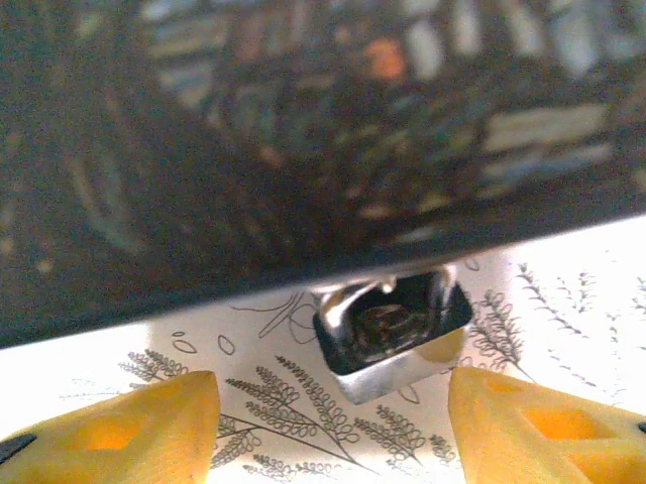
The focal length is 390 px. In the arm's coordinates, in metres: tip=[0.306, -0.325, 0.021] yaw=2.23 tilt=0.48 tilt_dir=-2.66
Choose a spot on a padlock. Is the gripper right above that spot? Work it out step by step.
Padlock: at (388, 332)
Where the gripper would land: (331, 379)
Error right in the image ~ 0.009 m
Error up in the image ~ 0.015 m
Image right, in the arm's axes = (cos(yaw), sin(yaw)) = (cos(2.23), sin(2.23)) = (-0.612, 0.790)
Image up, in the arm's axes = (-sin(yaw), cos(yaw)) = (-0.790, -0.612)
Move = error right * image right + error up * image up = 0.009 * (-0.612, 0.790) + 0.015 * (-0.790, -0.612) = (-0.017, -0.002) m
New position = tip + move = (0.306, -0.325) + (-0.017, -0.002) = (0.289, -0.327) m
Distance to move = sqrt((-0.017)**2 + (-0.002)**2) = 0.017 m
Lined up (within 0.02 m)? 0.017 < 0.02, so yes
